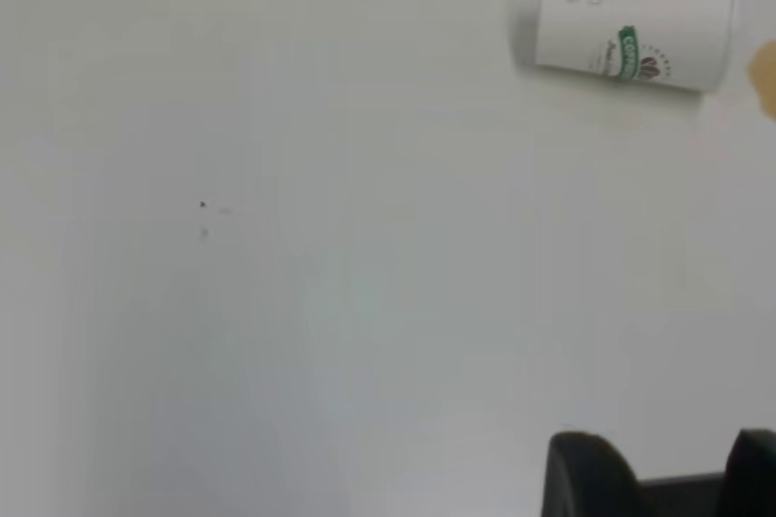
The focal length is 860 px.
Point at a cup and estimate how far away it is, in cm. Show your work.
Location: (653, 23)
Opposite edges: (538, 8), (730, 26)
Span in the image = sqrt((730 - 538)**2 + (26 - 8)**2) = 193 px
True span ~ 12.3 cm
Depth = focal length * true span / span in the image = 860 * 12.3 / 193 = 54.8 cm
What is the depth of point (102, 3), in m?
0.66
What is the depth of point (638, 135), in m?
0.61
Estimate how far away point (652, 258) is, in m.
0.56
